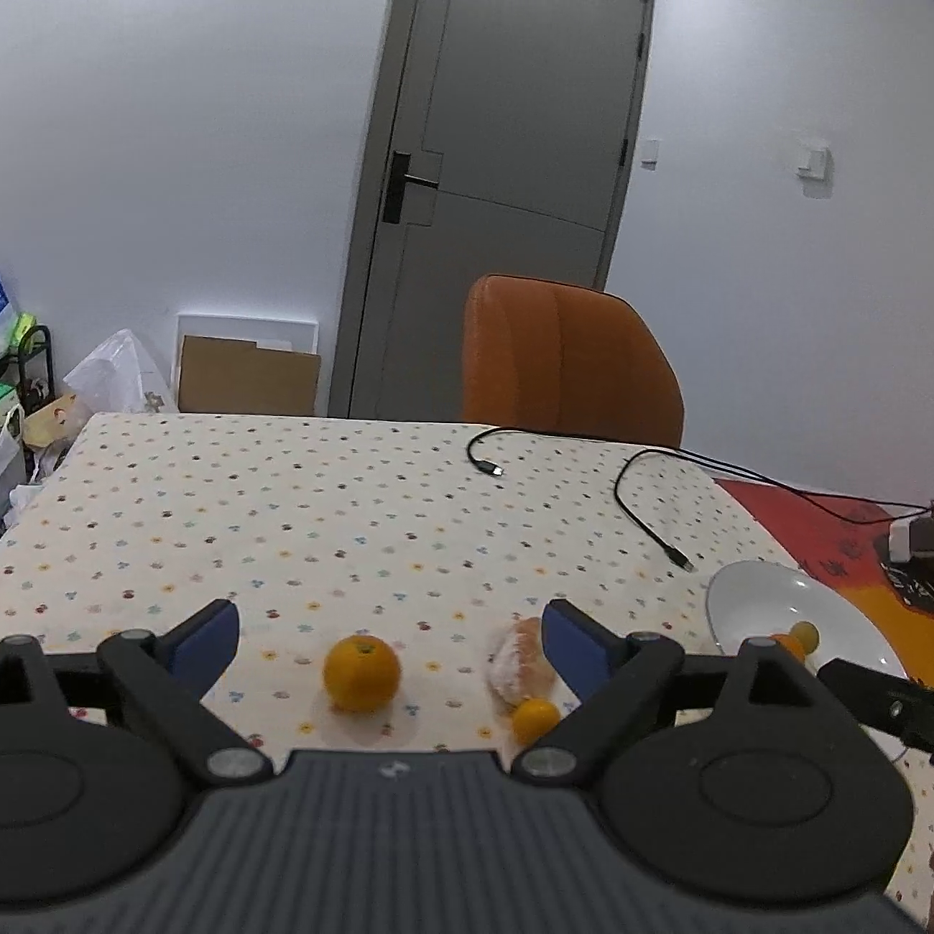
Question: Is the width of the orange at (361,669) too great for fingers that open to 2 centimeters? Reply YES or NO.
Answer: YES

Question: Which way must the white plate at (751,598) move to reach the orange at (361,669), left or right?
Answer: left

